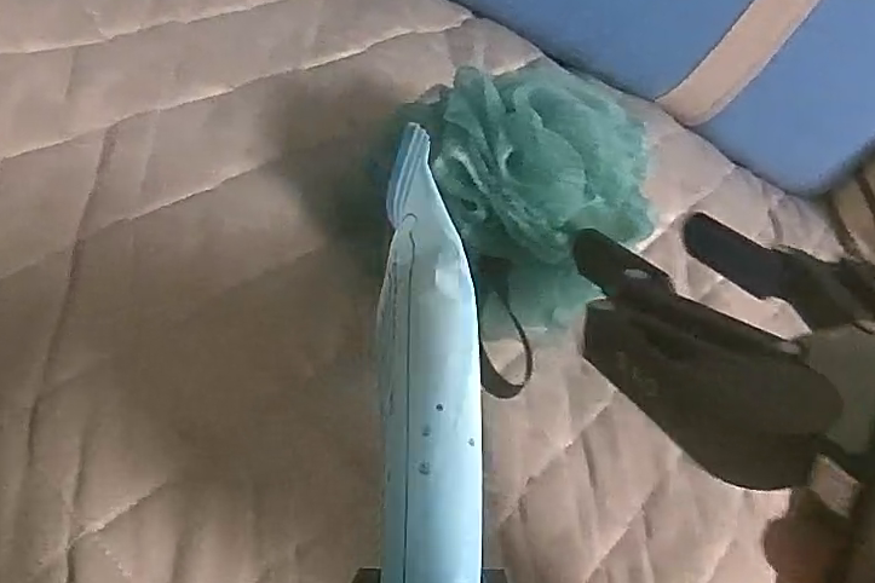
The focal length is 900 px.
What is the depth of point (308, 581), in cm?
27.1
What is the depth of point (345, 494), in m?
0.29
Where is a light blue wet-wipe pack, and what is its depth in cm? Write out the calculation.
Position in the image: (425, 341)
Endpoints: (385, 482), (482, 481)
Span in pixels = √((482 − 385)² + (482 − 481)²) = 97 px
Actual span ≈ 1.2 cm
Depth = focal length × actual span ÷ span in pixels = 900 × 1.2 ÷ 97 = 11.1 cm
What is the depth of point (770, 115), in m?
0.57
